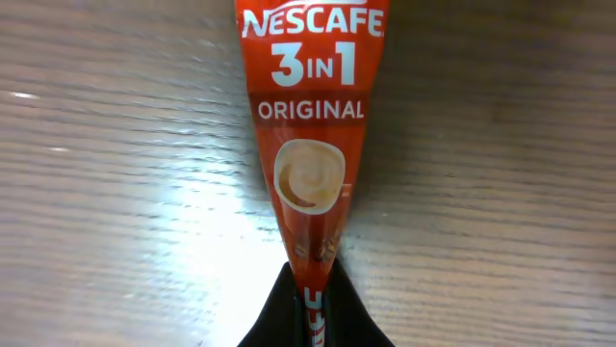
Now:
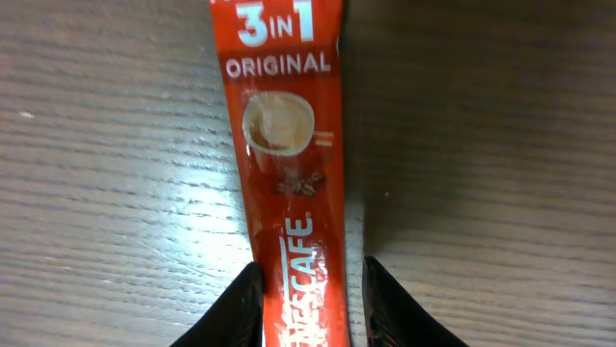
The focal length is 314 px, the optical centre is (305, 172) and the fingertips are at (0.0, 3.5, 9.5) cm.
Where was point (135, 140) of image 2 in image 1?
[156, 169]
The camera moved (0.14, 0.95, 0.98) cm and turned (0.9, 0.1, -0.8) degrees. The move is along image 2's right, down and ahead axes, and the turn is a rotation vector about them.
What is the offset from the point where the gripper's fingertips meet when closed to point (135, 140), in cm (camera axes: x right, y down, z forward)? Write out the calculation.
In image 1: (156, 169)
Lens distortion: small
Corrected for the turn = (156, 169) rotated by (-0.9, -0.1, 0.8) degrees = (155, 172)
Disparity in y = 172 - 140 = 32 px
Pixels from centre = 172 - 172 = 0 px
Depth = (focal length × move down - pixels from centre × move ahead) / disparity = (314 × 0.95 - 0 × 0.98) / 32 = (298.3 - 0) / 32 = 298.3 / 32 = 9.3 cm
Right of the camera = (x - centre x) × depth / focal length = (135 - 305) × 9.3 / 314 = -5.0 cm
Down from the camera = (y - centre y) × depth / focal length = (140 - 172) × 9.3 / 314 = -0.9 cm
From the fingertips = (right, down, depth) - fingertips = (-5.0, -0.9, 9.3) - (0.0, 3.5, 9.5) = (-5.0, -4.4, -0.2) cm
Would closing now pinch that exact spot? no
